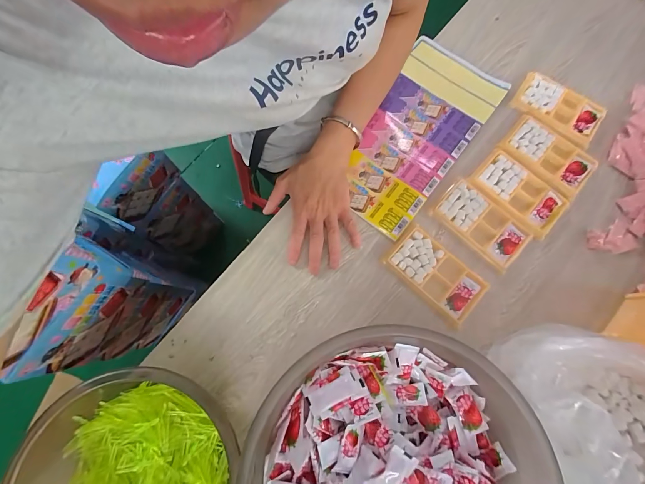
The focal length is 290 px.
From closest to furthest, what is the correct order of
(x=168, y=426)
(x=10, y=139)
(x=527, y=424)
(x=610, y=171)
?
(x=10, y=139), (x=527, y=424), (x=168, y=426), (x=610, y=171)

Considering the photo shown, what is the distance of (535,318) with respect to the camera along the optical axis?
39.0cm

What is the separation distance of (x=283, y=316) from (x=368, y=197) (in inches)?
8.24

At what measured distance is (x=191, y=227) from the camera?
36.19 inches

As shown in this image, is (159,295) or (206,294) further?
(159,295)

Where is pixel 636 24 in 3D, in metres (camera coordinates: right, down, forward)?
(0.606, -0.421, 0.553)

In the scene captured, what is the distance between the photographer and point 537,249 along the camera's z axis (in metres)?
0.419

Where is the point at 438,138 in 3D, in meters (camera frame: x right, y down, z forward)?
(0.183, -0.164, 0.454)

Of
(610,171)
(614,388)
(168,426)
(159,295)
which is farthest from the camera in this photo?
(159,295)

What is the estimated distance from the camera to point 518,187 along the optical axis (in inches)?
16.98

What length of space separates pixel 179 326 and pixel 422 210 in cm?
37.4

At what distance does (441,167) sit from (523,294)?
21.5cm

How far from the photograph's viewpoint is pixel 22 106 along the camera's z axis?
143 mm

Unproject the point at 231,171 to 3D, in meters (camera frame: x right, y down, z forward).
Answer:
(-0.373, -0.289, 1.174)

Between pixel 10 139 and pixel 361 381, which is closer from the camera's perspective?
pixel 10 139

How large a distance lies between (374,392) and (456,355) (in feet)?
0.332

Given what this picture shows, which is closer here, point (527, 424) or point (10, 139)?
point (10, 139)

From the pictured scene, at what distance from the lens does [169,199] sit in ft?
2.347

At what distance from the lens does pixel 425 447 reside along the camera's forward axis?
1.047ft

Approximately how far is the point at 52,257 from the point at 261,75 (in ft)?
0.707

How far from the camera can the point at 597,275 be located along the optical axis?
428mm

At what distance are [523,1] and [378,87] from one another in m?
0.422

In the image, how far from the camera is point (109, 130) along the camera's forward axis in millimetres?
183
